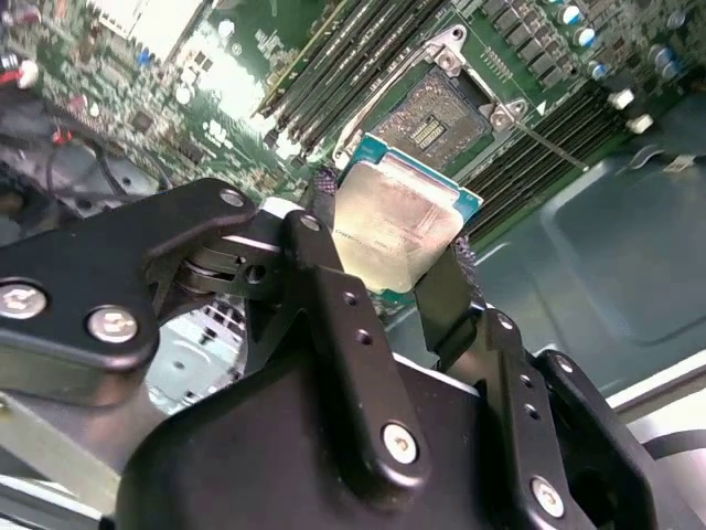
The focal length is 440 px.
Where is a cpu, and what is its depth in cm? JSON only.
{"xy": [397, 228], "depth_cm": 14.4}
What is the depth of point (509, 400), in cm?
8.5
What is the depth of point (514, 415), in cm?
8.1
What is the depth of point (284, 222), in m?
0.113
